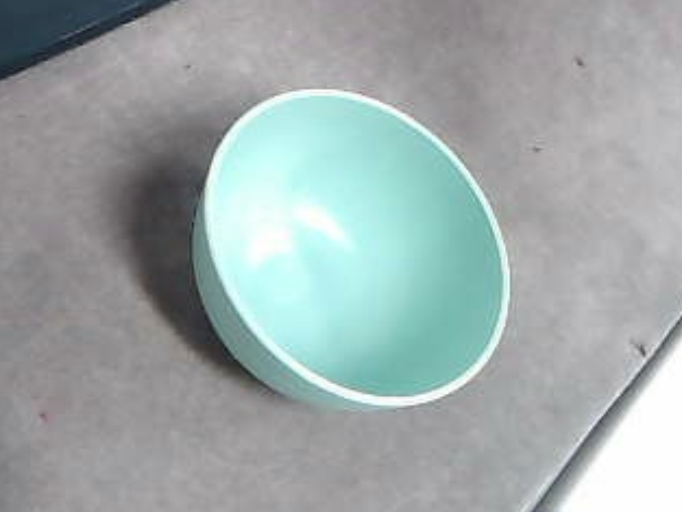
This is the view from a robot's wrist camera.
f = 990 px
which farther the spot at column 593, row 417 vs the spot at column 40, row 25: spot at column 593, row 417
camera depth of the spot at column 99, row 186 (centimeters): 36.6
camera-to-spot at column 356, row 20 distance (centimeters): 47.1
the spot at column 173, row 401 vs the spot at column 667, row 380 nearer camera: spot at column 173, row 401
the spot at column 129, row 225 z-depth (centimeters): 36.6
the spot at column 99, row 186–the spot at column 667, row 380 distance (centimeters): 27.7
